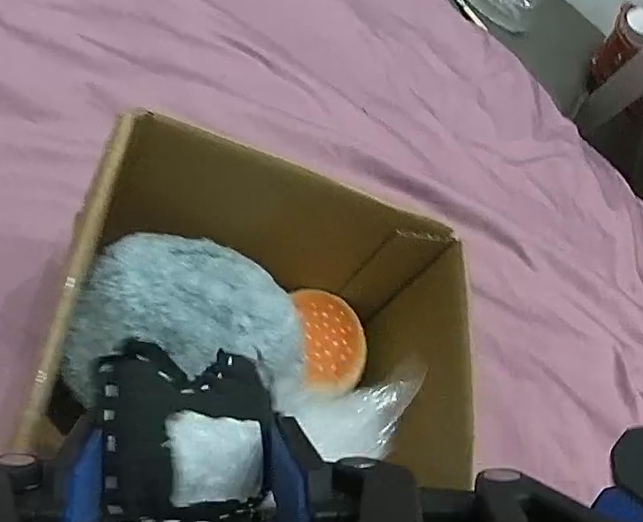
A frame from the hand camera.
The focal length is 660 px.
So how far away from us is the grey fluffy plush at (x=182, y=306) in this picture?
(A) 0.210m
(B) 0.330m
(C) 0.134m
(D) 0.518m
A

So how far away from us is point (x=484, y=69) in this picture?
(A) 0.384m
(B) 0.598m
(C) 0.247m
B

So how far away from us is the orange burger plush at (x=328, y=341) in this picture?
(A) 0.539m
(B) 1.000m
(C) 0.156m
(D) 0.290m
D

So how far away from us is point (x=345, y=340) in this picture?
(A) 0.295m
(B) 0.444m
A

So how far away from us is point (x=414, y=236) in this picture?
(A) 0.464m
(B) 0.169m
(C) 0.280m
C

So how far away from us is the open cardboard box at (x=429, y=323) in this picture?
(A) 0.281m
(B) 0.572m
A

